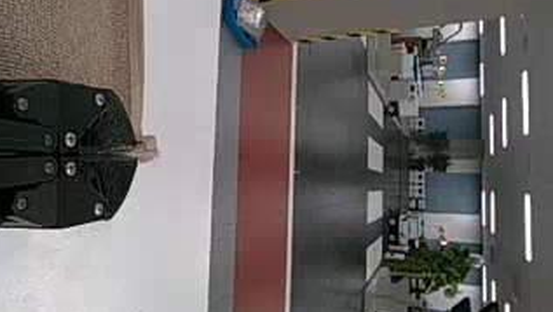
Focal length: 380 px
What depth does the camera see the point seen at x=46, y=23 at? A rough figure will do.
Answer:
Looks like 0.2 m.
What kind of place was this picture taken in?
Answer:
It looks like a large indoor workspace, such as an open office or lab.
quick q: pixel x=295, y=286 farther from cam than pixel x=363, y=81? Yes or no?
Answer:
no
closer one? pixel x=262, y=119 / pixel x=152, y=272
Answer:
Pixel x=152, y=272, I think.
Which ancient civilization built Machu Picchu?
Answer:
The Inca built Machu Picchu in the 15th century.
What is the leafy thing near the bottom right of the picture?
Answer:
A green plant
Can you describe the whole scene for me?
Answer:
The view is turned on its side, with a black gripper at the left over a white surface and a brown textured material in the upper left corner. Beyond it is a grey floor with a red band running across it. Farther back are plants, desks or equipment, and rows of bright ceiling lights.
